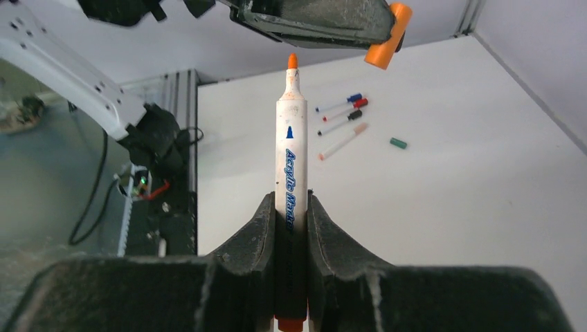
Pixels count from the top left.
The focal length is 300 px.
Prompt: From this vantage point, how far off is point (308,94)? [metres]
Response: 0.677m or so.

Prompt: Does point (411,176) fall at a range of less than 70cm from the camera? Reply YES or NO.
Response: YES

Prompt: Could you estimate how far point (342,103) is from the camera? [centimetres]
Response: I'd say 64.9cm.

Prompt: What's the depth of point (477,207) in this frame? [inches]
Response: The depth is 19.4in.

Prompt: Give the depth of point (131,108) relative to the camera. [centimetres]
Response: It's about 45.1cm away.

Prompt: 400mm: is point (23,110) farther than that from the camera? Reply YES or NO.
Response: YES

